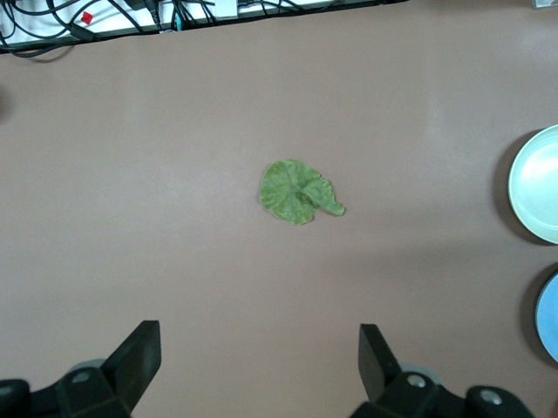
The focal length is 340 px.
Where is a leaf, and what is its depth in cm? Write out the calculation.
Pixel: (293, 191)
Edge pixels: (264, 176), (337, 215)
Apparent size = √((337 − 264)² + (215 − 176)²) = 83 px
True size ≈ 14.0 cm
Distance from the camera = focal length × true size / apparent size = 340 × 14.0 / 83 = 57.3 cm
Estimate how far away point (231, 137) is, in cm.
58.0
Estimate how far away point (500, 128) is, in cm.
55.7
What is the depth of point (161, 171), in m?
0.587
